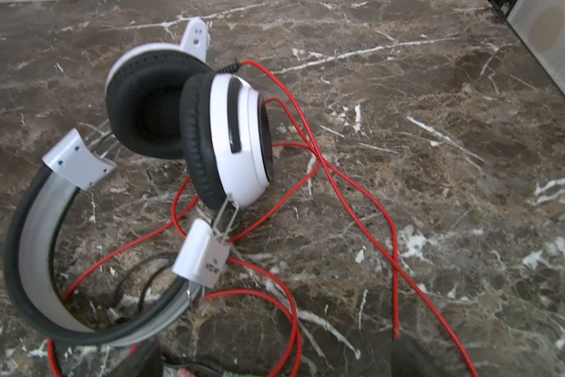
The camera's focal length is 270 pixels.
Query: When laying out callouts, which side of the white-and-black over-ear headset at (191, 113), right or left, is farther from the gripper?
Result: Left
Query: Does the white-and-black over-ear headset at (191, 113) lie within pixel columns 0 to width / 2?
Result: Yes
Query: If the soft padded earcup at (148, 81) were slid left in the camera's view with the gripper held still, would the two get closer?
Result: No
